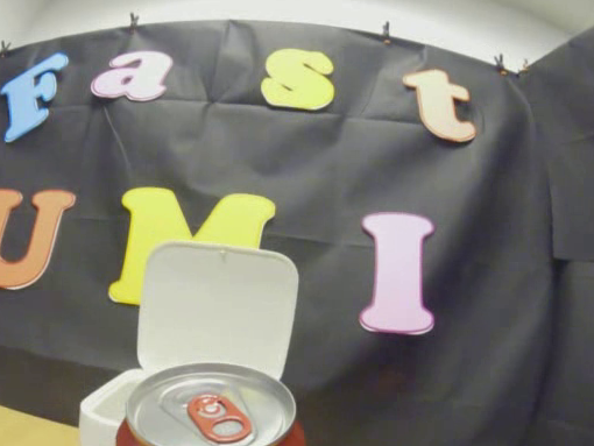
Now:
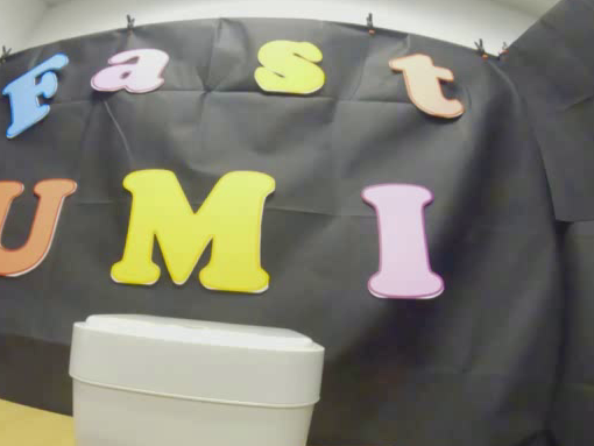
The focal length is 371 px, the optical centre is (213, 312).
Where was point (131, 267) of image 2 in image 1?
[128, 287]
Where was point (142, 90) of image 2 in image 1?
[143, 98]
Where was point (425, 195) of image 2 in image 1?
[426, 226]
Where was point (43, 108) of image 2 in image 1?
[42, 113]
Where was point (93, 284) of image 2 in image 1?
[91, 302]
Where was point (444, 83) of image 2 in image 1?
[458, 103]
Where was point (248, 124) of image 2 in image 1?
[252, 140]
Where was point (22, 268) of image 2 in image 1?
[22, 281]
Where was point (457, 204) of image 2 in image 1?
[457, 236]
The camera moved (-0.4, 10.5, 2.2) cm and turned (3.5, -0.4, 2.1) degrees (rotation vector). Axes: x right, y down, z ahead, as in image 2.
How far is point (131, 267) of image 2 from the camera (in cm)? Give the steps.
Same point in image 1: (128, 287)
Lens distortion: too large to triangulate
Depth by eye ≈ 79.2 cm
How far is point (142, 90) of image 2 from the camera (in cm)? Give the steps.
Same point in image 1: (143, 98)
Lens distortion: too large to triangulate
Depth by eye ≈ 82.1 cm
